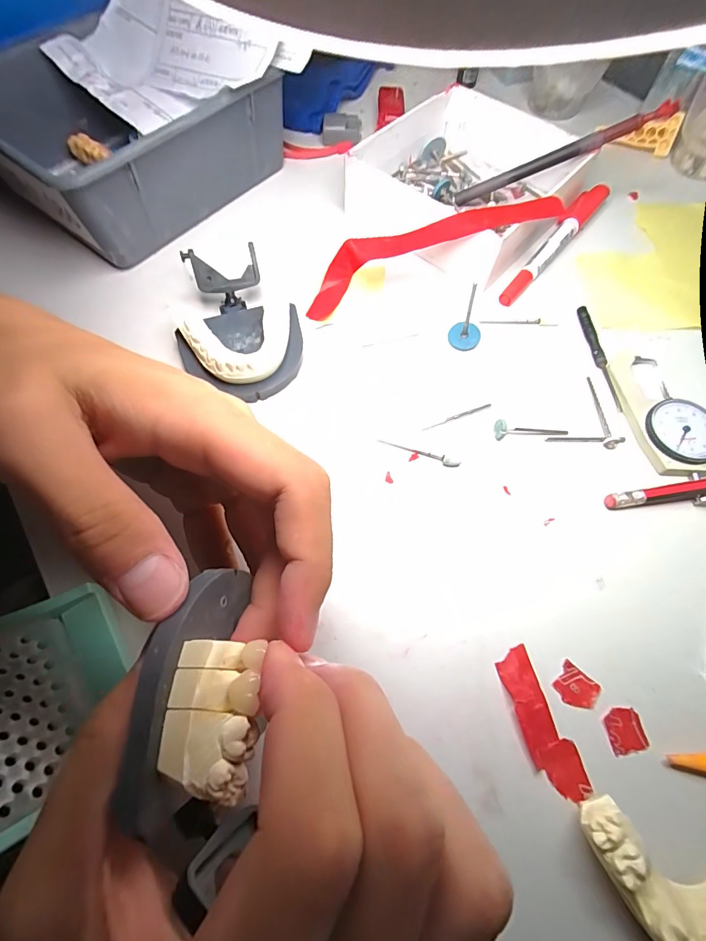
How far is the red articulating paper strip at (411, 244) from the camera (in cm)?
25.0
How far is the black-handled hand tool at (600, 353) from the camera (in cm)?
24.6
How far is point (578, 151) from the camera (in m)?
0.274
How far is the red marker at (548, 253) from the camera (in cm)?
28.2
